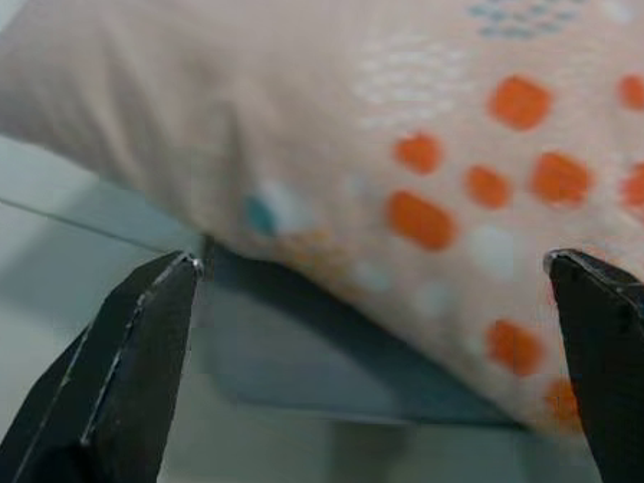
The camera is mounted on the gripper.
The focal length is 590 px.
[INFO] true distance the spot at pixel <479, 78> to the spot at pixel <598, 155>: 0.062 m.
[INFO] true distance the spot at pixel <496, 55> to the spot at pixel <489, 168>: 0.058 m.
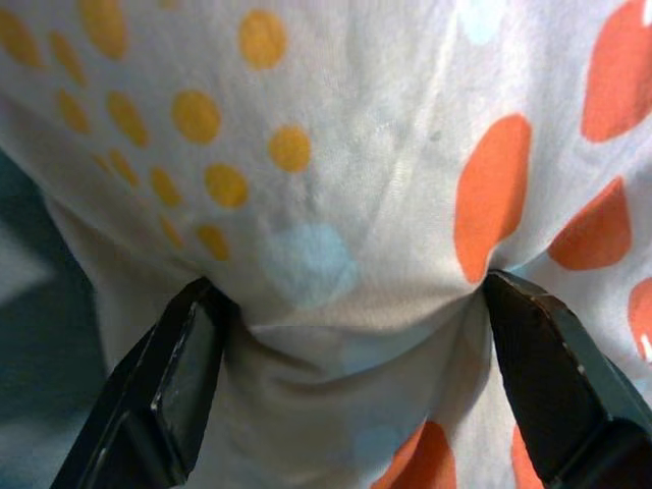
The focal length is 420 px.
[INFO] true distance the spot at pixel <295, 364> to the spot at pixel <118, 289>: 0.048 m.
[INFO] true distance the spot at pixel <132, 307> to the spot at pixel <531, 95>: 0.097 m.
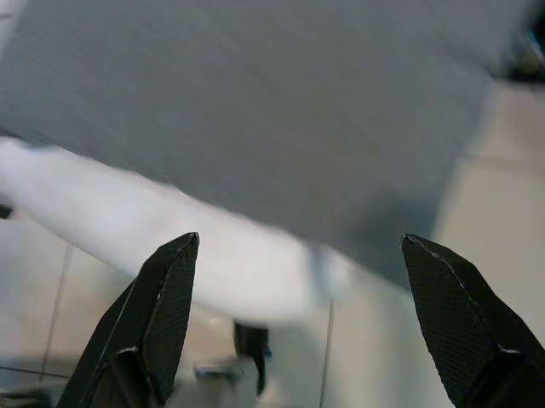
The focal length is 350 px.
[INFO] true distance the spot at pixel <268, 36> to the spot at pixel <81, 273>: 0.753 m.
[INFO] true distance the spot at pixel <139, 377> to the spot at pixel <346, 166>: 0.227 m.
